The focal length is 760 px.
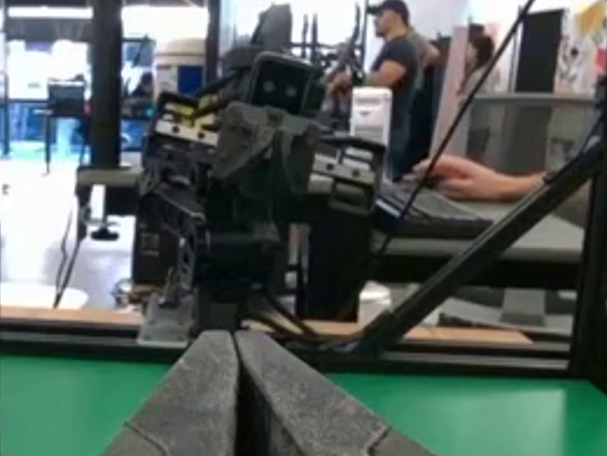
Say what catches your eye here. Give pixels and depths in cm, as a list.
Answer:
- table (475, 450): 62.7 cm

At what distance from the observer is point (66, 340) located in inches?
29.29

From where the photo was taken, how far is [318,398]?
0.083 meters

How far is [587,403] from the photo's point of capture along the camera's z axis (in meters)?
0.744

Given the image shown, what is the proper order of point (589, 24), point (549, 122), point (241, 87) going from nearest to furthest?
1. point (241, 87)
2. point (549, 122)
3. point (589, 24)

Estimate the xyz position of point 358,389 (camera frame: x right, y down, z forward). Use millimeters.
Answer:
(48, 152, 730)

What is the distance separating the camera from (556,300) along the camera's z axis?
1.134m

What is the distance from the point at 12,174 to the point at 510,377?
195.88 inches

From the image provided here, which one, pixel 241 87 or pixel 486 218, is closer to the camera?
pixel 241 87

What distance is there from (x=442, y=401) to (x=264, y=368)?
0.660 meters

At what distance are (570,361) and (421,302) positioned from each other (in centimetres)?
15.7

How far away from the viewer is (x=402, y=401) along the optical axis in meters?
0.714

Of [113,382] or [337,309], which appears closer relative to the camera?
[113,382]

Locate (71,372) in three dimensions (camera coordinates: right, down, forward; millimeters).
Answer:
(-224, 140, 701)

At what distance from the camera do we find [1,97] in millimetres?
4989

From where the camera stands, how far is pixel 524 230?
78.1 cm

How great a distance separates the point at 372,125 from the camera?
352.6 cm
